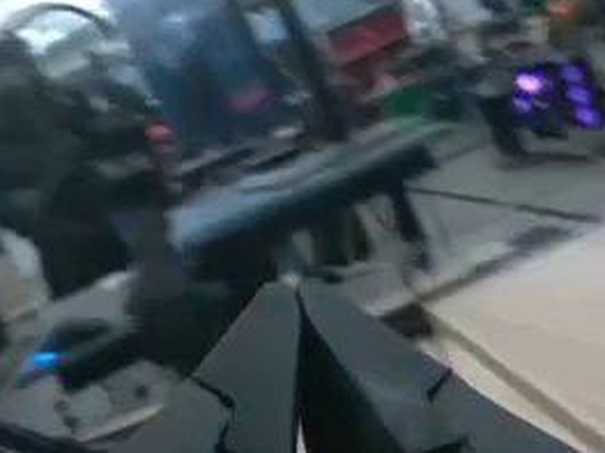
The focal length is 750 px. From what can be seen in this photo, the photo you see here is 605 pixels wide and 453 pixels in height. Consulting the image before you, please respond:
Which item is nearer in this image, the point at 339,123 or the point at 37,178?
the point at 37,178

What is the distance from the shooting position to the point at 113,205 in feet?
1.698

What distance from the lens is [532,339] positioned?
1.165 feet

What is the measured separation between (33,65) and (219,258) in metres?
0.653

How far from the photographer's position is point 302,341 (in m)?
0.088

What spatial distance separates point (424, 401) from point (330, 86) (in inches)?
63.06

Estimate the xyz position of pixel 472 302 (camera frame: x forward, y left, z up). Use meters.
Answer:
(0.429, -0.092, -0.041)

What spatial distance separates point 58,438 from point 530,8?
4707mm

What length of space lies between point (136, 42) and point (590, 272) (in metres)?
1.208

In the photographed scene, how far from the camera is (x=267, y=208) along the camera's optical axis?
1170 mm

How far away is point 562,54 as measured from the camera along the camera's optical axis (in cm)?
470.4

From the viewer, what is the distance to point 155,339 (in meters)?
0.758

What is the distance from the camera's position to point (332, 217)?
1216 millimetres

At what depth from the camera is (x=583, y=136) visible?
4696 millimetres

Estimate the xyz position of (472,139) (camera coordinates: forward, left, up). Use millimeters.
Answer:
(5238, -1144, 604)

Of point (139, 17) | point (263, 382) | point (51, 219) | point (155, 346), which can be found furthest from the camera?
point (139, 17)

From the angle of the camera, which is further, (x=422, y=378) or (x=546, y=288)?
(x=546, y=288)

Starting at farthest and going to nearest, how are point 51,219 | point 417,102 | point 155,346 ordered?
point 417,102 > point 155,346 > point 51,219

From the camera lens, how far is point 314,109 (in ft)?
5.341

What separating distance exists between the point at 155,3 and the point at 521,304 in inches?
40.17

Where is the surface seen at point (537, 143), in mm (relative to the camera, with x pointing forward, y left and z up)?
(4943, -1481, 537)

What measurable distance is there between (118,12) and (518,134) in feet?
12.964

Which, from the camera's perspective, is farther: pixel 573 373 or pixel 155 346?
pixel 155 346
